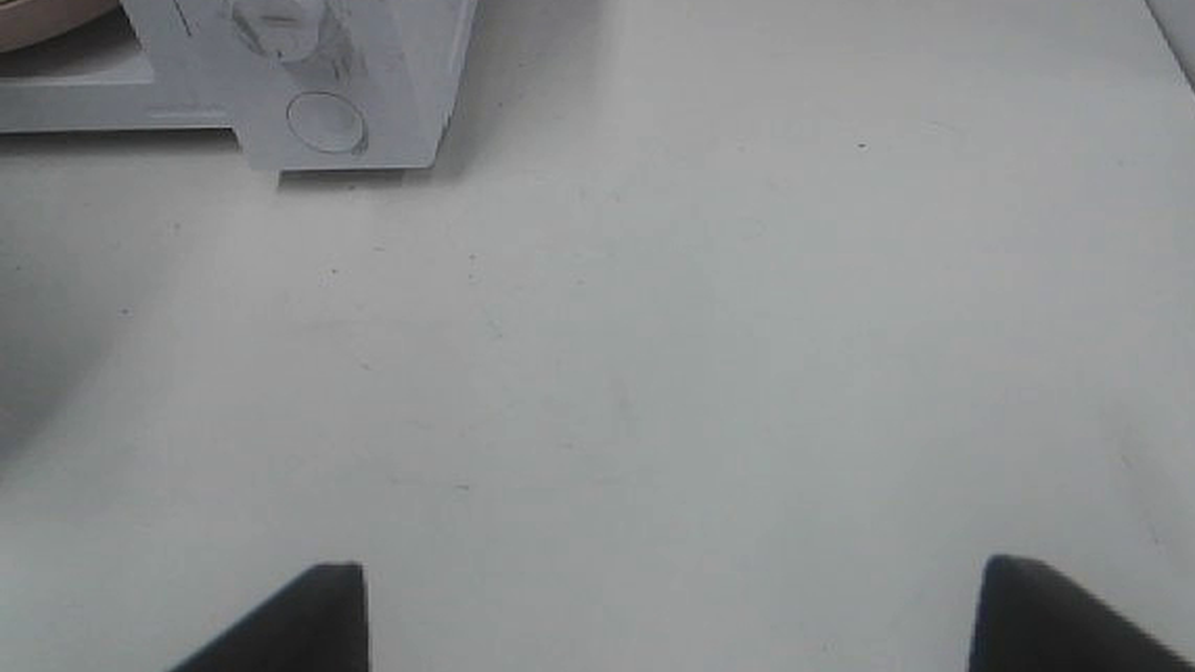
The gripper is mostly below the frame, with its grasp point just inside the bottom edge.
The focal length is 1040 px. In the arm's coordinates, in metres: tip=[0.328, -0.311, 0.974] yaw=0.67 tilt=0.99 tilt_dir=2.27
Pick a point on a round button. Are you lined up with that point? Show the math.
Round button: pixel (327, 122)
Spot straight below the gripper: below the picture
Offset right in the picture ≈ -0.163 m
Offset up in the picture ≈ 0.341 m
Picture right, in the arm's axes = (cos(yaw), sin(yaw)) = (cos(0.67), sin(0.67)) = (0.784, 0.621)
Picture up, in the arm's axes = (-sin(yaw), cos(yaw)) = (-0.621, 0.784)
Move = offset right × picture right + offset up × picture up = -0.163 × (0.784, 0.621) + 0.341 × (-0.621, 0.784) = (-0.340, 0.166) m
Target = tip + move = (0.328, -0.311) + (-0.340, 0.166) = (-0.012, -0.145) m
Distance to move = √((-0.340)² + 0.166²) = 0.378 m
Lined up (within 0.02 m)? 0.378 ≥ 0.02, so no
